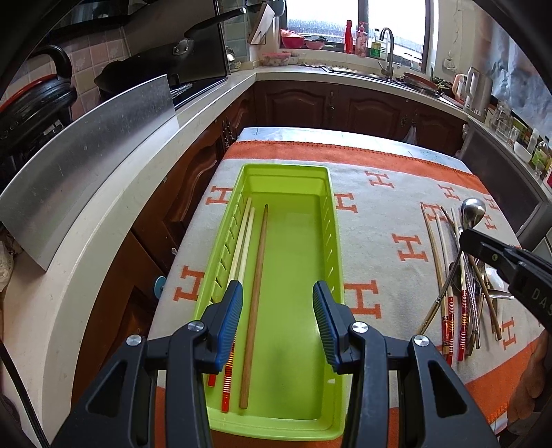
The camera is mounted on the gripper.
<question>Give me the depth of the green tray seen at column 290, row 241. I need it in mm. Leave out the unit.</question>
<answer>247</answer>
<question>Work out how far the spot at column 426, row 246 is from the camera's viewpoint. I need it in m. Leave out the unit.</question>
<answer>0.238</answer>
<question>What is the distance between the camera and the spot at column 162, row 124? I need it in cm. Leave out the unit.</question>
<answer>29.4</answer>
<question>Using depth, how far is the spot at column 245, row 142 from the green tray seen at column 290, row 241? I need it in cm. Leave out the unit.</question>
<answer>27.3</answer>
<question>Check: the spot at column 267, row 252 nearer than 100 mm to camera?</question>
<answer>No</answer>
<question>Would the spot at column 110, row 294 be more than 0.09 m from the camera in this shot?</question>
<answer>Yes</answer>
